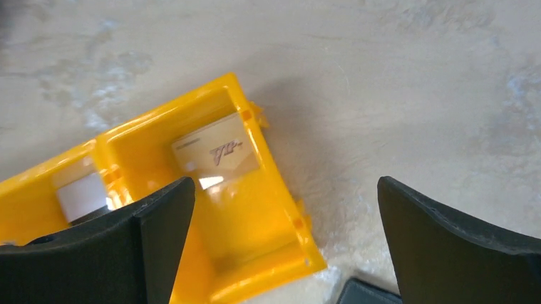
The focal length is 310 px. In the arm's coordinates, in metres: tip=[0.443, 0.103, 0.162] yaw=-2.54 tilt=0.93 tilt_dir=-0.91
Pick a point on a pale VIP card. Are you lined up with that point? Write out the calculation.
Pale VIP card: pixel (214, 154)
Spot straight below the gripper: (300, 171)
Error right in the picture: about -0.083 m
Error up in the picture: about 0.017 m
Picture right, in the arm's axes = (cos(yaw), sin(yaw)) = (cos(-2.54), sin(-2.54)) = (-0.824, -0.566)
Picture up, in the arm's axes = (-sin(yaw), cos(yaw)) = (0.566, -0.824)
Move = error right * picture right + error up * picture up = -0.083 * (-0.824, -0.566) + 0.017 * (0.566, -0.824) = (0.078, 0.033) m
Target = tip + move = (0.443, 0.103) + (0.078, 0.033) = (0.521, 0.136) m
Distance to move = sqrt(0.078^2 + 0.033^2) = 0.085 m
Lined up (within 0.02 m)? 0.085 >= 0.02, so no
